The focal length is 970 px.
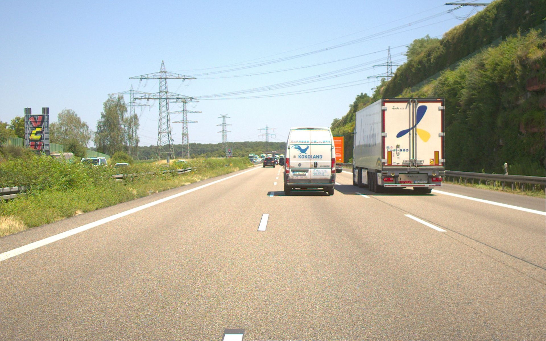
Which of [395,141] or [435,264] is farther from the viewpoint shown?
[395,141]

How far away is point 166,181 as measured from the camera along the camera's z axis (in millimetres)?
47310

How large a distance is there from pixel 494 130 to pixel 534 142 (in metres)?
9.74

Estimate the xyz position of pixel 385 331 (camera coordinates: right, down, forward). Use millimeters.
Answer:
(1000, 1436, 8558)

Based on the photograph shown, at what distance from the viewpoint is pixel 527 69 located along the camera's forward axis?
59.4 meters

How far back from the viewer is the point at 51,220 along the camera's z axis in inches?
869

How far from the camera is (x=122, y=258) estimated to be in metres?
14.4

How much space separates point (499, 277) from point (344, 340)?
486 centimetres

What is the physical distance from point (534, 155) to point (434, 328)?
47.3m

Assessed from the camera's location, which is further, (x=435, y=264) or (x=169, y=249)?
(x=169, y=249)

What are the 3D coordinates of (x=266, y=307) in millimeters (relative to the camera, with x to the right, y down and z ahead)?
(-48, 1423, 9933)

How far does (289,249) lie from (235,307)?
6178 millimetres

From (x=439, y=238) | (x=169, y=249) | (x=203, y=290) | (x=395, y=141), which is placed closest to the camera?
(x=203, y=290)

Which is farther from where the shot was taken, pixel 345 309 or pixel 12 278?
pixel 12 278

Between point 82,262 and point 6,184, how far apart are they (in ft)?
35.0

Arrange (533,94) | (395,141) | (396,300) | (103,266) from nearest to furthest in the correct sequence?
(396,300) < (103,266) < (395,141) < (533,94)

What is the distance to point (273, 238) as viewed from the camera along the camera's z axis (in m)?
18.0

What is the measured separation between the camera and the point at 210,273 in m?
12.7

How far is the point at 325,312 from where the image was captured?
31.4ft

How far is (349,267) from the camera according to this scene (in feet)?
43.9

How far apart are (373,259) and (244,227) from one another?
6.41 metres

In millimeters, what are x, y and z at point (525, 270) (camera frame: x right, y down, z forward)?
(3454, 1390, 13205)

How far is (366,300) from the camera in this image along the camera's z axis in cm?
1033
